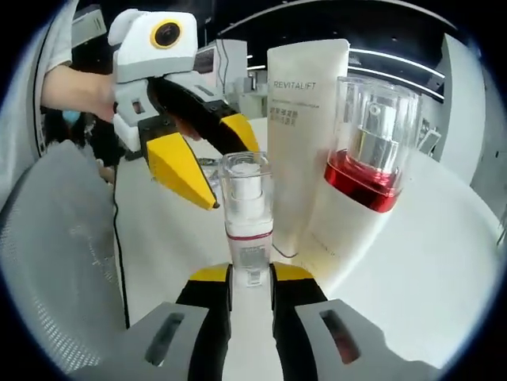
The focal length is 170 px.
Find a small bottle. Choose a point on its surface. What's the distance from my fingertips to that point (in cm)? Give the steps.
Where the fingertips would meet: pixel (264, 260), depth: about 12.8 cm
Small bottle: pixel (243, 171), depth: about 7.9 cm
Ahead = object depth - fingertip depth = 7.9 - 12.8 = -4.9 cm
Right of the fingertips: about -1.5 cm
Down from the fingertips: about -6.5 cm
Distance = sqrt(ahead^2 + right^2 + down^2) = sqrt((-4.9)^2 + (-1.5)^2 + (-6.5)^2) = 8.3 cm
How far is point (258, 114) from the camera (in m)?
3.554
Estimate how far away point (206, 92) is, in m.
0.119
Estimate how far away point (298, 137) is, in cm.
8.5
